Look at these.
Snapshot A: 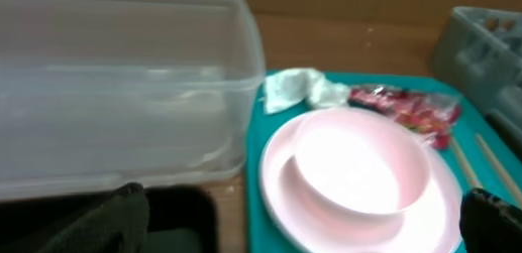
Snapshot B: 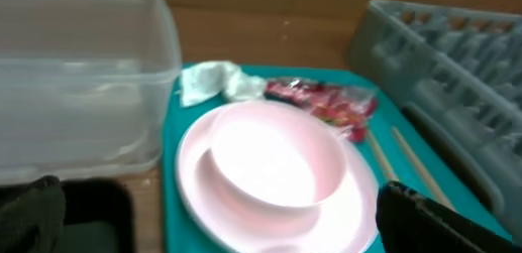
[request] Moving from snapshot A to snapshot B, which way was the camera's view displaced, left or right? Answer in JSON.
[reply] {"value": "right"}
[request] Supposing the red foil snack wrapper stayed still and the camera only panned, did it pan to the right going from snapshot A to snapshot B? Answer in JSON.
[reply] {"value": "yes"}
